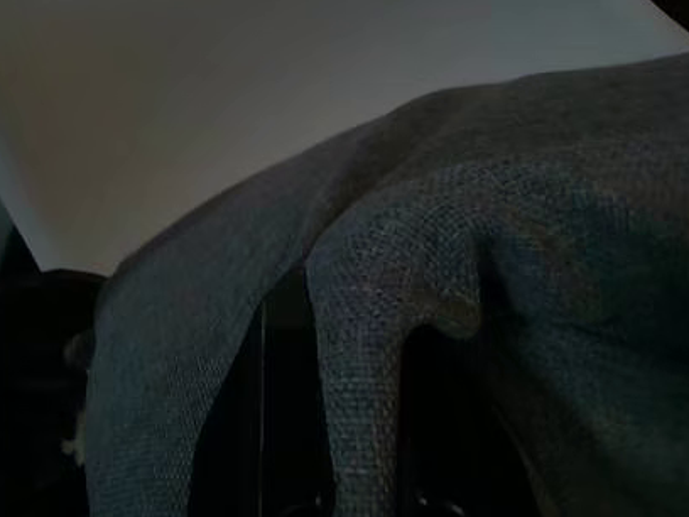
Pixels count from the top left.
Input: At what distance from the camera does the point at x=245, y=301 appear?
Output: Approximately 0.110 m
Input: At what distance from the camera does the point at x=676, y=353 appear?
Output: Approximately 0.102 m
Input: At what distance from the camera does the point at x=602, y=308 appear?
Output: Approximately 0.095 m
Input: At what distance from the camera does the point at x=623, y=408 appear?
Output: Approximately 0.105 m
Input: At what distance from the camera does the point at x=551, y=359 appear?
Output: Approximately 0.101 m
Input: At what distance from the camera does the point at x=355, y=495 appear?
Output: Approximately 0.070 m
